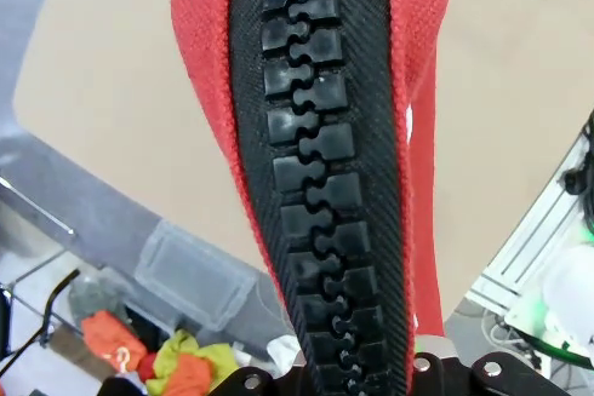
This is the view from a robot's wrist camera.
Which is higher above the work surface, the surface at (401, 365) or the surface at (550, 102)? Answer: the surface at (401, 365)
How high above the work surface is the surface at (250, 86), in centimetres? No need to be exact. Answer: 36 cm
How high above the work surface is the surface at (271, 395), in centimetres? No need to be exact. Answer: 35 cm
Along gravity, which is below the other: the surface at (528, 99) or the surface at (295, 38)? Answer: the surface at (528, 99)
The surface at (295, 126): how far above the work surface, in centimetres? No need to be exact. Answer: 37 cm
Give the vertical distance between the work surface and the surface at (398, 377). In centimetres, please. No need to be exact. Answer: 37 cm
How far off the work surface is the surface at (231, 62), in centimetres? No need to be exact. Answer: 36 cm
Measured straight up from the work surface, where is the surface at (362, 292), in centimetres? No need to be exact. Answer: 37 cm
